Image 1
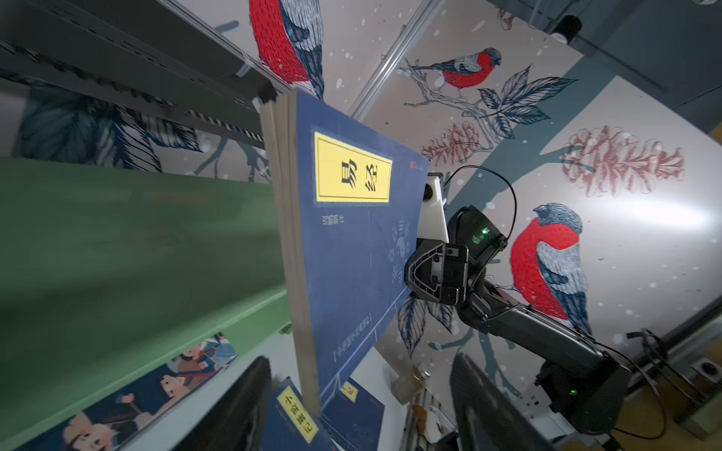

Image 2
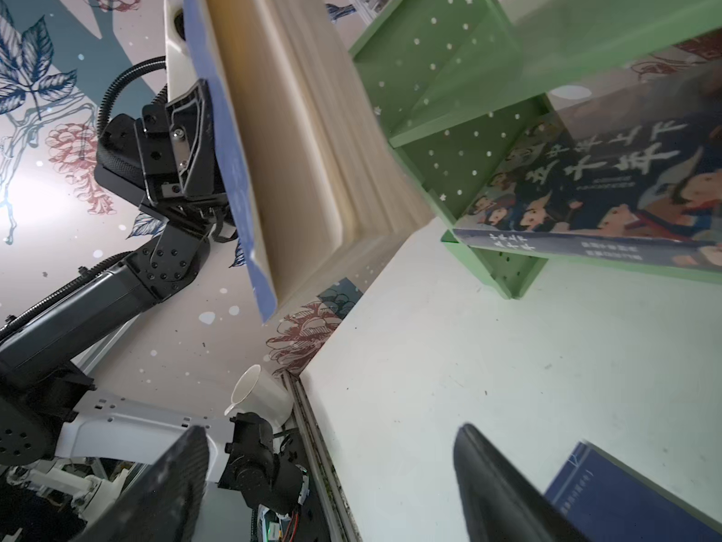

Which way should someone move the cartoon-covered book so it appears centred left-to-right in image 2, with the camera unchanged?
left
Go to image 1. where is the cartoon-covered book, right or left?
left
